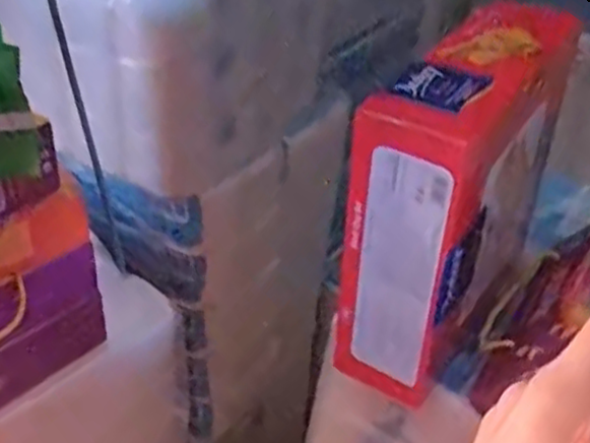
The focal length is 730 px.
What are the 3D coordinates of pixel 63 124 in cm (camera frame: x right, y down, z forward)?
(-32.7, -13.7, 101.9)

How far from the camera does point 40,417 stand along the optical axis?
0.721m

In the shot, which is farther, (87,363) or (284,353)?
(284,353)

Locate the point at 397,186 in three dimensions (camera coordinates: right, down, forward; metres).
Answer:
(0.074, -0.025, 0.533)

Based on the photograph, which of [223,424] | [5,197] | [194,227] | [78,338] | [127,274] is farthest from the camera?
[223,424]

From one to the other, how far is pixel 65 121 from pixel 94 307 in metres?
0.382

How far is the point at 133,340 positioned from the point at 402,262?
337 millimetres

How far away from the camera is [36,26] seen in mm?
984

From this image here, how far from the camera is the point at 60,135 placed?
102.1cm

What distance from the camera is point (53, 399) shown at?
0.726m

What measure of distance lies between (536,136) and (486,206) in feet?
0.383

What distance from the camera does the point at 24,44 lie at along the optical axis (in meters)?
0.991

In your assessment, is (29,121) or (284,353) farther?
(284,353)

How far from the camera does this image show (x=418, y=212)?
544 mm

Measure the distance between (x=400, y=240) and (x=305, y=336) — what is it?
681 millimetres

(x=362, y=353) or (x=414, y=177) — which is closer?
(x=414, y=177)

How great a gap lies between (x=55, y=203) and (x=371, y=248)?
0.884ft

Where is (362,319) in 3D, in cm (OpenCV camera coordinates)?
(5.7, 8.4, 62.9)

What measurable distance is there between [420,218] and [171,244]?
486 mm

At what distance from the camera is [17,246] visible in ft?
2.017

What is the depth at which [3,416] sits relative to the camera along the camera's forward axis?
2.238 ft

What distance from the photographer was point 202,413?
1128 mm

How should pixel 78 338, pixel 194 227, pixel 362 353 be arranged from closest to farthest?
pixel 362 353 → pixel 78 338 → pixel 194 227
